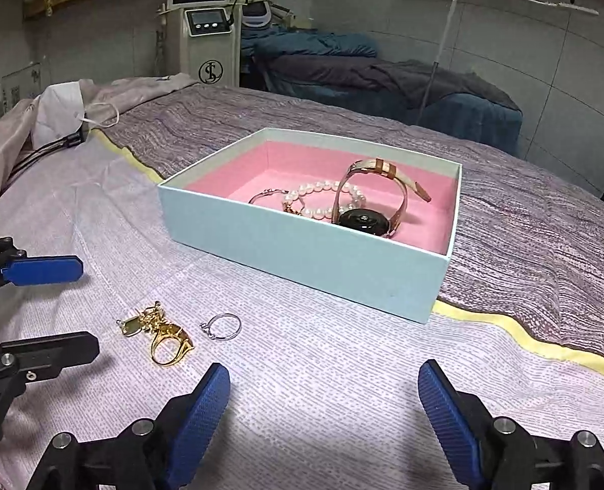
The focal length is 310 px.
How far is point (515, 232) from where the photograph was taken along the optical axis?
0.786 ft

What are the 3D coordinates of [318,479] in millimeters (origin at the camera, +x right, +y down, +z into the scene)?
(5, 92, 96)

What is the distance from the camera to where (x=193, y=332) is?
161 millimetres

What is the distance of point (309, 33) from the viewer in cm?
159.3

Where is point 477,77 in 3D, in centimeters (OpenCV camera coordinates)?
(73.2, -76.1, 105.2)

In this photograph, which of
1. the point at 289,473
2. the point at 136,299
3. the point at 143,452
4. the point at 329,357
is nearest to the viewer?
the point at 143,452

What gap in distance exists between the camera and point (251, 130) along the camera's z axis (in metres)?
0.437

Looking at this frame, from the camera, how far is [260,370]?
14.0cm

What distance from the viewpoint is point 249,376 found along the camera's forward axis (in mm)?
138

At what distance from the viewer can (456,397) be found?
0.256 feet

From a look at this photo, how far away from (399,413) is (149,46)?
221.7 centimetres

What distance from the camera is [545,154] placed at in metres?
1.016

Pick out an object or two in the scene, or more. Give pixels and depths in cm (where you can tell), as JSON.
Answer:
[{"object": "cable", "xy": [48, 147]}, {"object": "purple striped bedspread", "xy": [553, 246], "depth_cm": 22.1}, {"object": "gold ring", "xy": [170, 343]}, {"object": "screen-topped machine", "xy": [205, 23]}, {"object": "silver ring", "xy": [220, 327]}]

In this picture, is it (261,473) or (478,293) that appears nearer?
(261,473)

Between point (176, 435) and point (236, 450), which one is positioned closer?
point (176, 435)

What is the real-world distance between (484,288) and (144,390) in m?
0.217

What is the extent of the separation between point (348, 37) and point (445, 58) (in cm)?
67.2
